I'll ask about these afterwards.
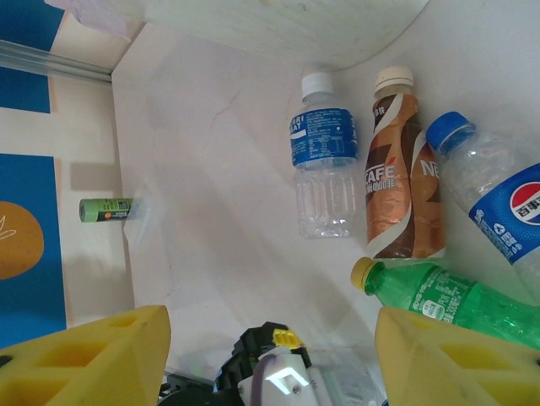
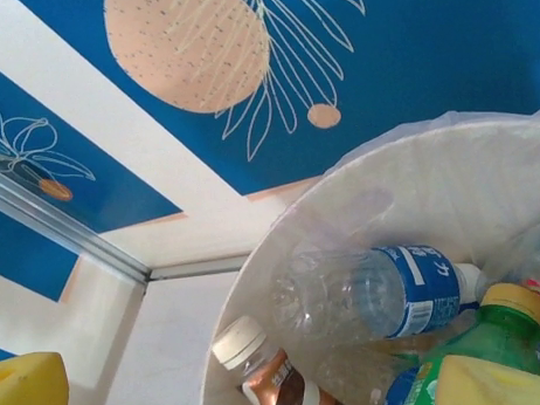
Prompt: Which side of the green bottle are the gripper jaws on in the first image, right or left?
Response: Left

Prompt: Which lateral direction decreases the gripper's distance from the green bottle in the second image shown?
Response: Right

